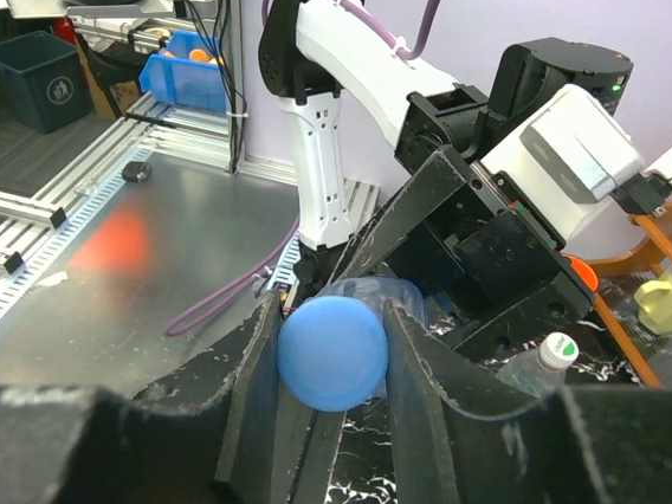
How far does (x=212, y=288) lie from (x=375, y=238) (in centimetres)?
54.1

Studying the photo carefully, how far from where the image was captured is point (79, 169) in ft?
2.901

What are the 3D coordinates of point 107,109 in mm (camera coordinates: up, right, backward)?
(704, -1129, -2274)

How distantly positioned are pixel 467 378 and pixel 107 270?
75.9 cm

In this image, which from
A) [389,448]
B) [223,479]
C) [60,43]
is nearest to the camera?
[223,479]

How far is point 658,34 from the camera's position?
631 mm

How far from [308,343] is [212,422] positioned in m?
0.063

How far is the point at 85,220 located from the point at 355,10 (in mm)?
607

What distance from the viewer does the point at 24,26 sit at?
219.7 centimetres

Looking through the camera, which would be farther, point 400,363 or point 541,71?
point 541,71

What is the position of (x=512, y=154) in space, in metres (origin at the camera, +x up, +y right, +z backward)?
(0.048, 0.086, -0.224)

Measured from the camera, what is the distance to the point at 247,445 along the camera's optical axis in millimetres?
86

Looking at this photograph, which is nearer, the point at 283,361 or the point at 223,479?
the point at 223,479

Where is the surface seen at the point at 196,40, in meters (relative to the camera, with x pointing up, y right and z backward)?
(0.504, -0.331, -1.095)

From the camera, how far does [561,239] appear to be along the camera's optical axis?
224mm

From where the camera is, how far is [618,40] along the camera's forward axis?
0.649 meters

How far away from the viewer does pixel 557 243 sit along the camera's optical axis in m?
0.227

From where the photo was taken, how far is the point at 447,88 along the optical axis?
36.1cm

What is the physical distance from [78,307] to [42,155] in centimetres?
178.1

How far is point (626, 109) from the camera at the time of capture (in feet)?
2.332

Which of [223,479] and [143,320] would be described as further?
[143,320]

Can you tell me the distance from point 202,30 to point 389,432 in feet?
2.273

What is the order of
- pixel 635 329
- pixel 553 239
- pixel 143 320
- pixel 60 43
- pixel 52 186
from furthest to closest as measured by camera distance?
pixel 60 43, pixel 52 186, pixel 635 329, pixel 143 320, pixel 553 239
